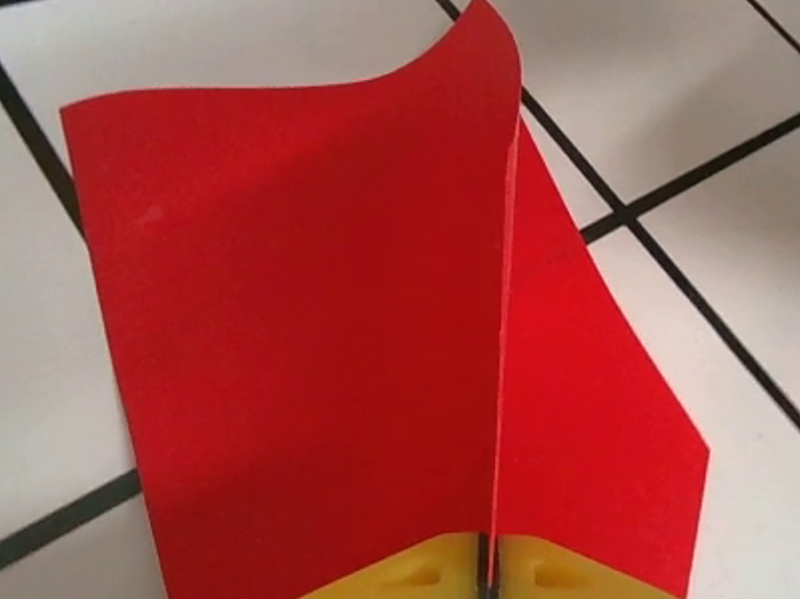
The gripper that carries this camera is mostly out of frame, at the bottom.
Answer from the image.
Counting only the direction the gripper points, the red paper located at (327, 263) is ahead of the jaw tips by 66 mm.
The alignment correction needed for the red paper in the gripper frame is 30 mm left and 10 mm up.
